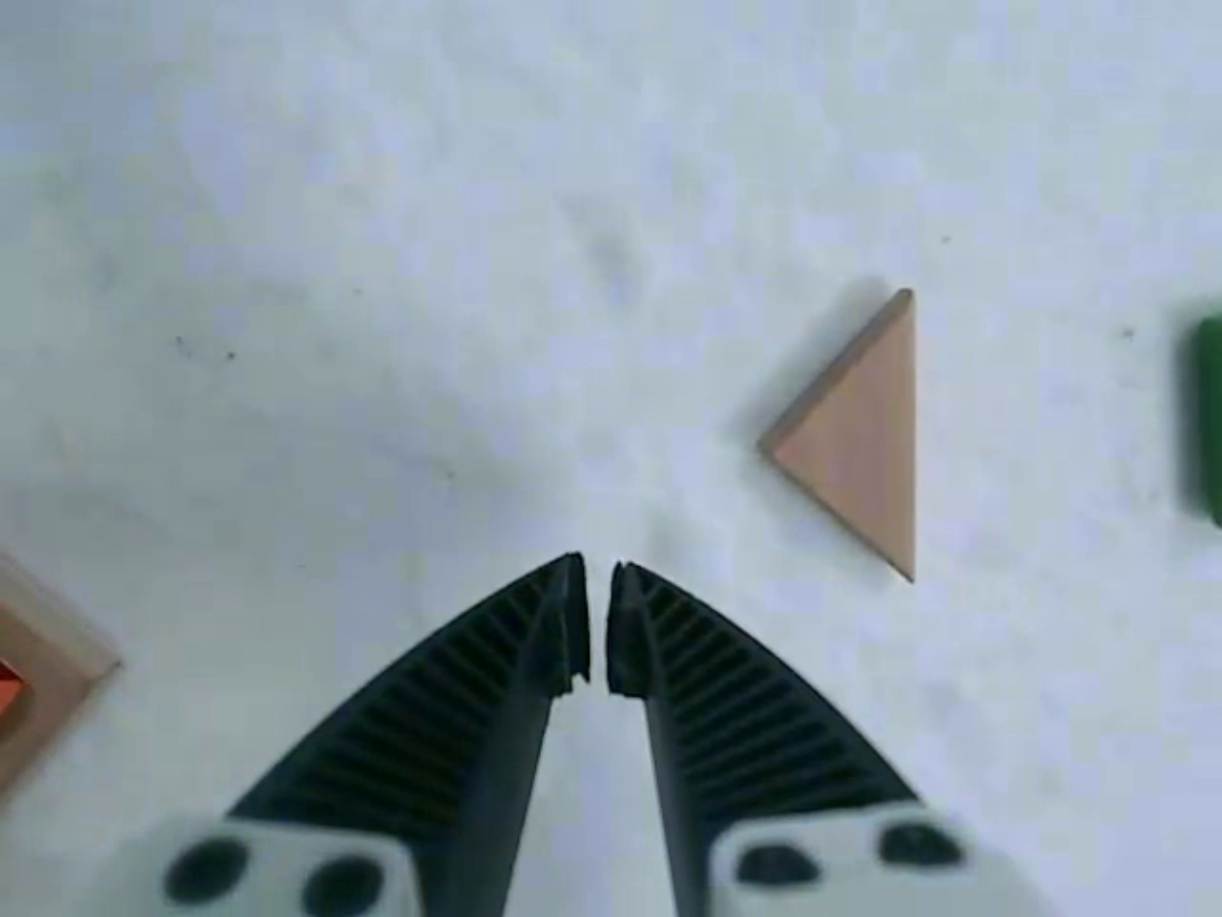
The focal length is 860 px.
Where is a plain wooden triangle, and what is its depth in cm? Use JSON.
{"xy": [860, 434], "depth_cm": 13.9}
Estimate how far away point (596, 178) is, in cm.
13.8
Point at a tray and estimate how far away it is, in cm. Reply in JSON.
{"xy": [41, 661], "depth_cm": 15.7}
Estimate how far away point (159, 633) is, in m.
0.162
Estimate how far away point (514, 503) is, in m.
0.152
